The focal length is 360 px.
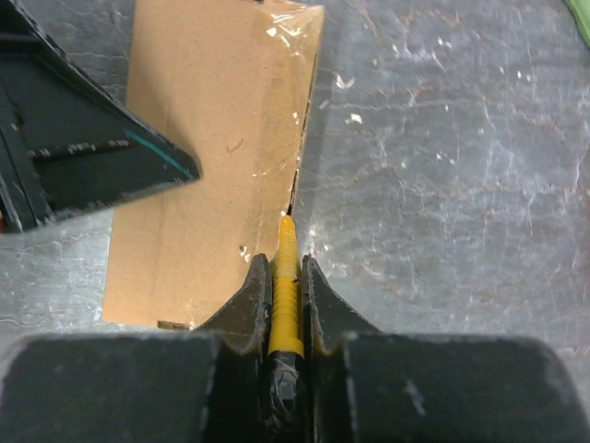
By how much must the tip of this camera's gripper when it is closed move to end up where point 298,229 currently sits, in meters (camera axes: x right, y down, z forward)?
(0.006, -0.013, 0.098)

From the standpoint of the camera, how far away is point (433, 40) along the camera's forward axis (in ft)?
0.771

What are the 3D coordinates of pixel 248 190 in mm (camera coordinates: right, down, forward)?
(-24, -17, 196)

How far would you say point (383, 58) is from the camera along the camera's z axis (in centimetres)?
23.4

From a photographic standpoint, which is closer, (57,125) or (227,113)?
(57,125)

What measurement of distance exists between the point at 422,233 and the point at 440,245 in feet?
0.054

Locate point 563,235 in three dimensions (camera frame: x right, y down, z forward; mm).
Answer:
(202, 10, 266)

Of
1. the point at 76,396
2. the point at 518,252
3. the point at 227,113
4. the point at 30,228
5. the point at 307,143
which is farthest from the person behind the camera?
the point at 518,252

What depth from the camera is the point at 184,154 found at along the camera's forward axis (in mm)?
179

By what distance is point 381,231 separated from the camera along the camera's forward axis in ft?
0.830

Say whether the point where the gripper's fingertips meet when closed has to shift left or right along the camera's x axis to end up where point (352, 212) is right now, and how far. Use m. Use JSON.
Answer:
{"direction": "right", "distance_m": 0.043}

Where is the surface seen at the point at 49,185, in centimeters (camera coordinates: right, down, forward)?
(-8.9, -1.3, 13.0)

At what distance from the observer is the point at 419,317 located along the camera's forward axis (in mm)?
267

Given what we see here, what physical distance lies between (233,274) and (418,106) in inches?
6.46

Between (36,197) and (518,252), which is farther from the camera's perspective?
(518,252)

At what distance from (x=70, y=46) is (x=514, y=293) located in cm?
34.8

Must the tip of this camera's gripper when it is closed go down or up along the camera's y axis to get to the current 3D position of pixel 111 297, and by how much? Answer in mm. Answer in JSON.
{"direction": "down", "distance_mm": 22}

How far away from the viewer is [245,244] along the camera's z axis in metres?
0.199

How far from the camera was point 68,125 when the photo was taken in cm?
13.7

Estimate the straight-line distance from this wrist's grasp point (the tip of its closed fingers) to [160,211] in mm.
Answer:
84

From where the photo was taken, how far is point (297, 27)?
18.5cm

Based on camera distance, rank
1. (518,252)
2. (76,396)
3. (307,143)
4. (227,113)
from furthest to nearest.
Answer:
(518,252) > (307,143) > (227,113) > (76,396)

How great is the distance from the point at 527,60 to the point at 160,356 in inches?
11.70

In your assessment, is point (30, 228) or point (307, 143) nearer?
point (30, 228)

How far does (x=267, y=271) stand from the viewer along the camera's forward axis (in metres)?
0.126

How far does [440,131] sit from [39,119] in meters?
0.226

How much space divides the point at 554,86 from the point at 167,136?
259 mm
